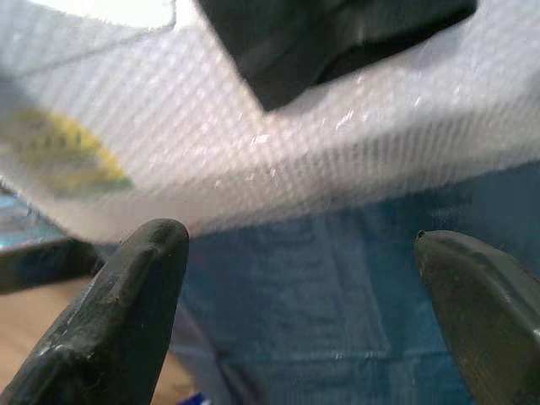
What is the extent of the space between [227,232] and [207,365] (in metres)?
0.226

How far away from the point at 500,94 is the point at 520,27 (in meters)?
0.041

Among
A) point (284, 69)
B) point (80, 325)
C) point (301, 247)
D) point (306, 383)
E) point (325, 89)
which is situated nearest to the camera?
point (80, 325)

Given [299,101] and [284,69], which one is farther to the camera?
[299,101]

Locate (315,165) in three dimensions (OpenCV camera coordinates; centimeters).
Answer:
(3.1, -2.7, 24.3)

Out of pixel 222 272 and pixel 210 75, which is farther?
pixel 222 272

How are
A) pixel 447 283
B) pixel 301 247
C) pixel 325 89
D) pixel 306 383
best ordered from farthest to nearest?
pixel 306 383, pixel 301 247, pixel 325 89, pixel 447 283

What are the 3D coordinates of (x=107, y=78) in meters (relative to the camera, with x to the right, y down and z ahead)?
(-0.099, -0.077, 0.206)

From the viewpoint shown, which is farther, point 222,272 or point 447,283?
point 222,272

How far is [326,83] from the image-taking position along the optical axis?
0.185m

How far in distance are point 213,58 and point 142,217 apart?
15.9 centimetres

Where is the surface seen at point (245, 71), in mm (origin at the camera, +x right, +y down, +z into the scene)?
(-13, -68, 175)

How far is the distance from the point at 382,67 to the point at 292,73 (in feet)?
0.188

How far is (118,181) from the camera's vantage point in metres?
0.265

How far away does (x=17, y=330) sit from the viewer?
1.971 feet

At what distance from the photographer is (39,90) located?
8.46 inches

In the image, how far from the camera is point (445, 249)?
0.278ft

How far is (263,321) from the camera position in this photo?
372 mm

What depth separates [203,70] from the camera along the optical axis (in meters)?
0.198

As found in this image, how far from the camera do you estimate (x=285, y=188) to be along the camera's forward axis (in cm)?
26.2

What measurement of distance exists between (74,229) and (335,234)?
0.239 m

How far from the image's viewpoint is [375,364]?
386 mm

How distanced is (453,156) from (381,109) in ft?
0.243
